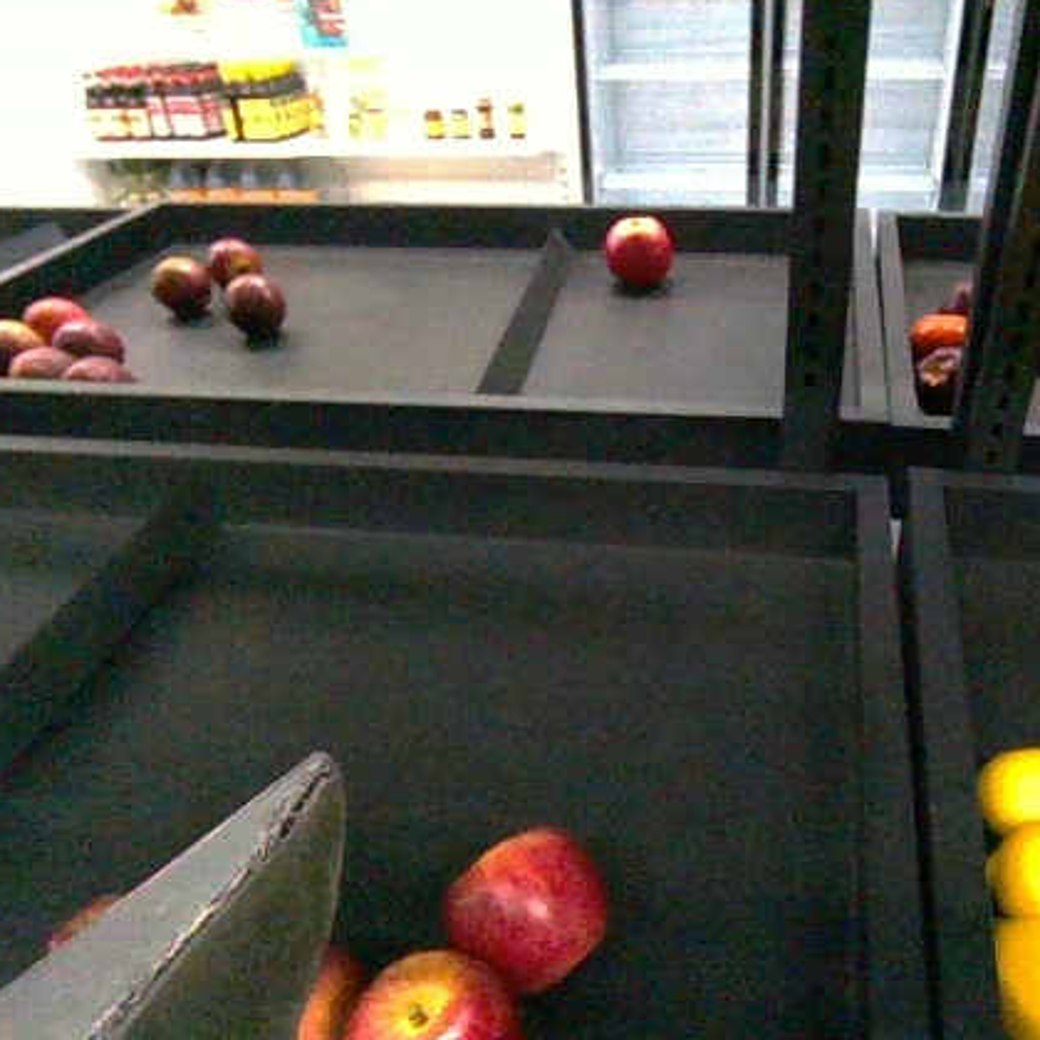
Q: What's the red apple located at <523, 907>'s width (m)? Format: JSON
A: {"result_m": 0.077}
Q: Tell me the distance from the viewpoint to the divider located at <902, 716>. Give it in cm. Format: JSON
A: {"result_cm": 61.2}
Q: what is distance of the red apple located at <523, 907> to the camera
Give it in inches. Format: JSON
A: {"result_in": 19.4}
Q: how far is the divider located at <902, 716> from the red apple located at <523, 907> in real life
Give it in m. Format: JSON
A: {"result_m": 0.261}
